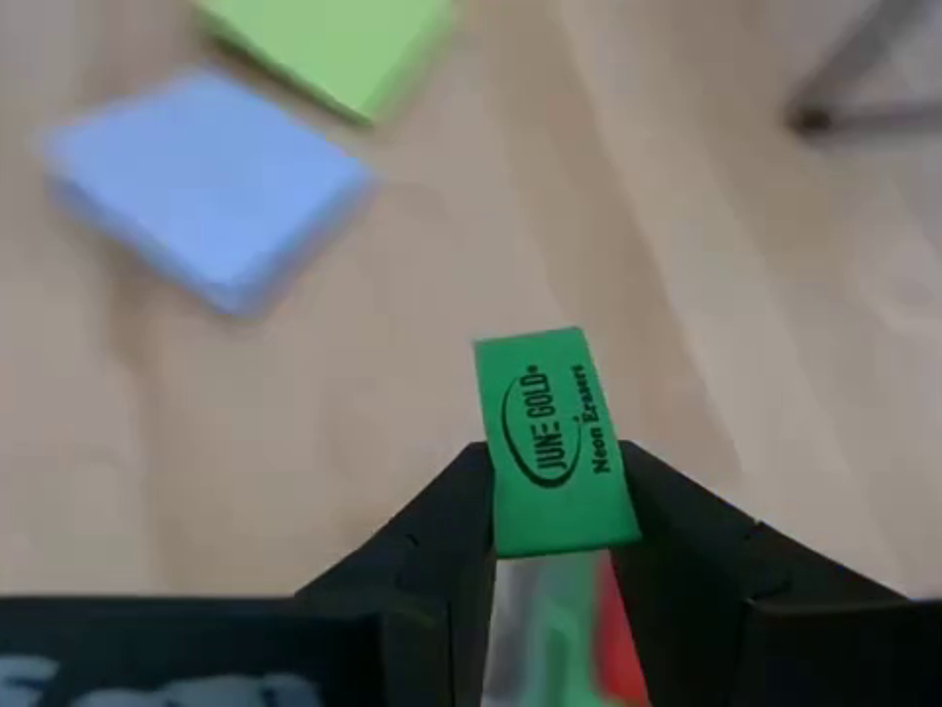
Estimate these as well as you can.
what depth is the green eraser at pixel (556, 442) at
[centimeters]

9.9 cm.

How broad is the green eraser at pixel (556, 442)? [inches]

Best guess: 0.8 in.

